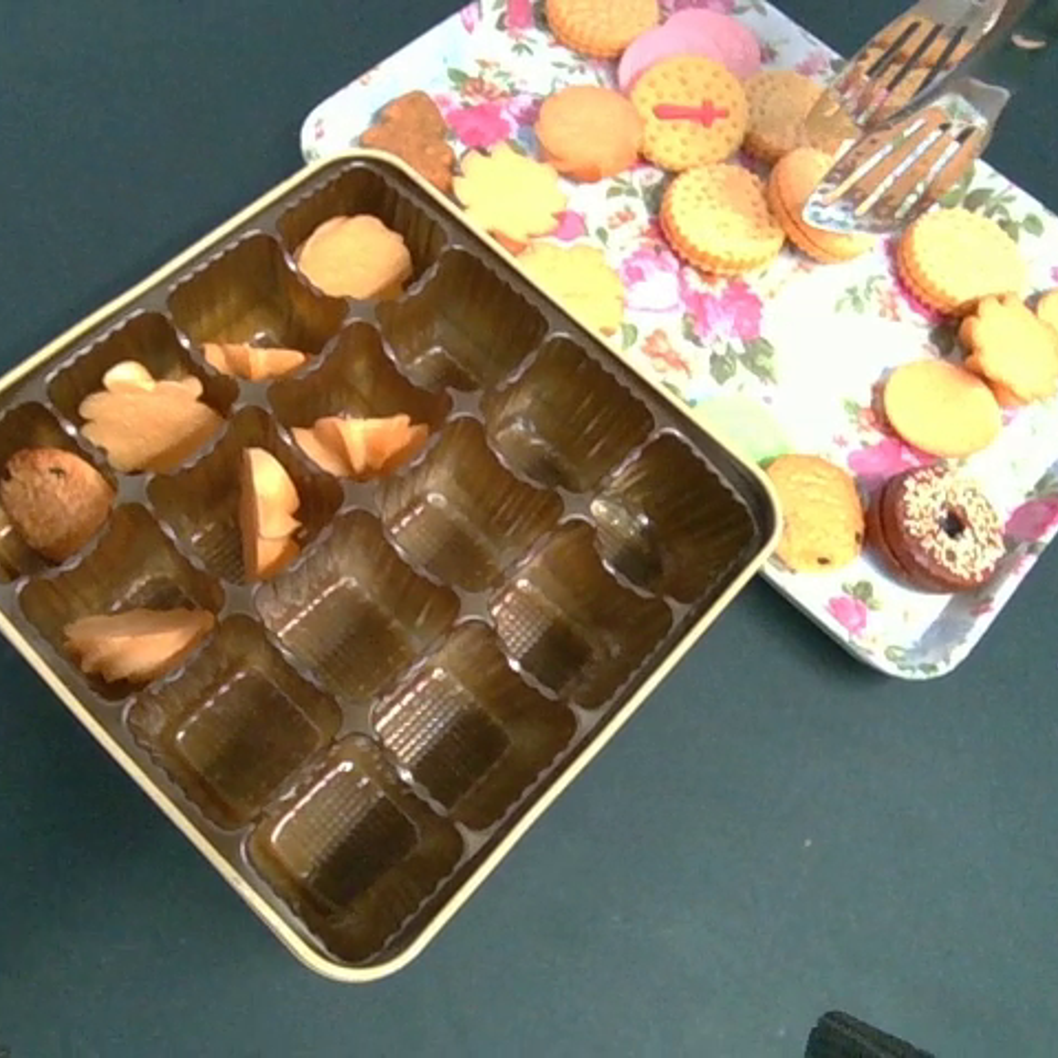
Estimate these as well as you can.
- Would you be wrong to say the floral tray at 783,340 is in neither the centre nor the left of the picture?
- no
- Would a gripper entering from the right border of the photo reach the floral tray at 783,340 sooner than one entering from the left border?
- yes
